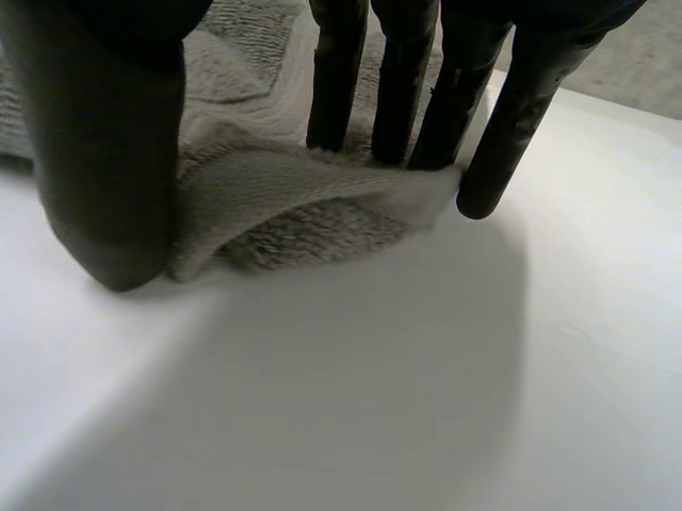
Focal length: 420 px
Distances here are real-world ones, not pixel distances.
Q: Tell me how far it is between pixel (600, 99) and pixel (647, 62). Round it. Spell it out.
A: Six centimetres.
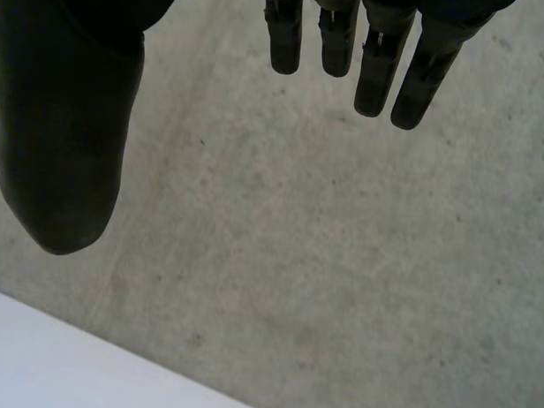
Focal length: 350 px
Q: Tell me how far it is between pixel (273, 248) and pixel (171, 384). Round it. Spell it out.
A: Thirty centimetres.
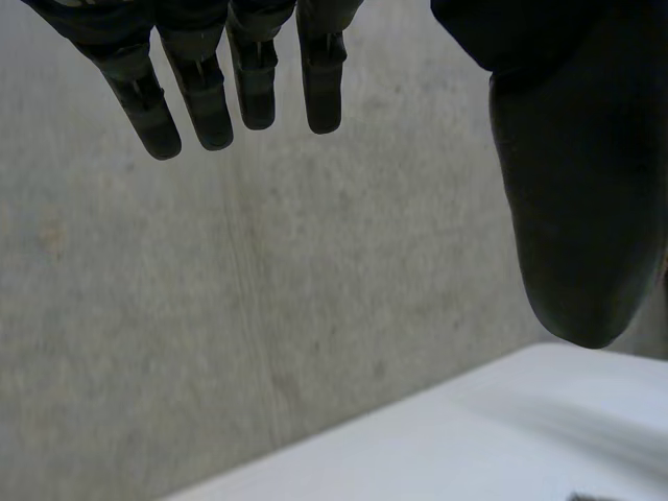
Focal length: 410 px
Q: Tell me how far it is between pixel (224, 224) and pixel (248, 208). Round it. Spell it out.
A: Five centimetres.
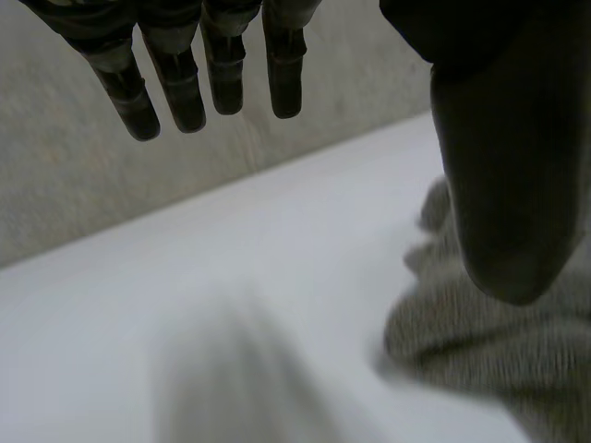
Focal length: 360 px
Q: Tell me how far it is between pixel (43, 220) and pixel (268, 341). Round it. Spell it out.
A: Forty-nine centimetres.
